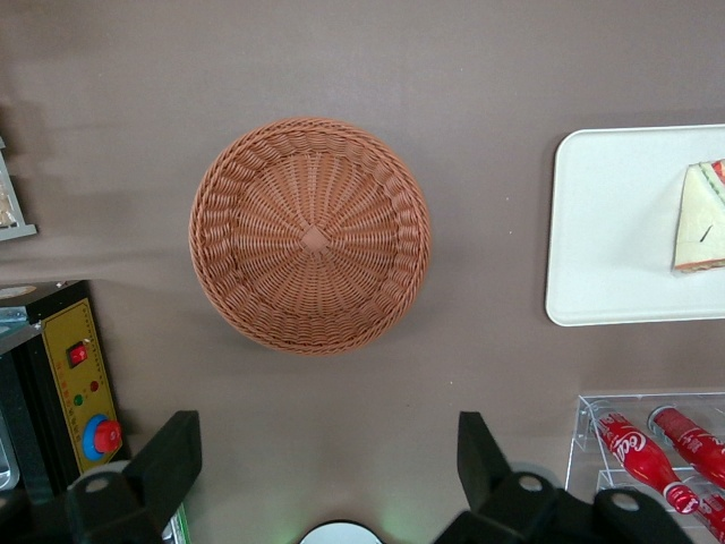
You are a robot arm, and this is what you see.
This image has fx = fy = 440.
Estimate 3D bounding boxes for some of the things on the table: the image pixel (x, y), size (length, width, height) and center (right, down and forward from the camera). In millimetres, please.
round wicker basket: [308, 236], [282, 280, 57], [-63, -42, 561] mm

